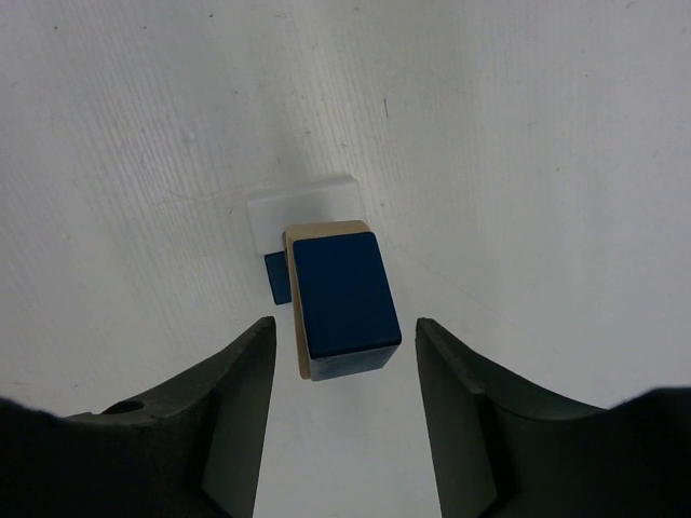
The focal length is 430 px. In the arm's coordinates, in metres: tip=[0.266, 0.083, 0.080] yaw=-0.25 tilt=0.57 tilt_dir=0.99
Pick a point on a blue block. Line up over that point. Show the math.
Blue block: at (349, 312)
Going straight down, the gripper lands at: (350, 316)
Offset right in the picture ≈ -0.003 m
Offset up in the picture ≈ 0.008 m
Picture right, in the arm's axes = (cos(yaw), sin(yaw)) = (cos(-0.25), sin(-0.25)) = (0.969, -0.247)
Picture up, in the arm's axes = (-sin(yaw), cos(yaw)) = (0.247, 0.969)
Move = offset right × picture right + offset up × picture up = -0.003 × (0.969, -0.247) + 0.008 × (0.247, 0.969) = (-0.001, 0.008) m
Target = tip + move = (0.266, 0.083) + (-0.001, 0.008) = (0.265, 0.091) m
Length of the move = √((-0.001)² + 0.008²) = 0.008 m
Lined up already (within 0.02 m)? 0.008 < 0.02, so yes
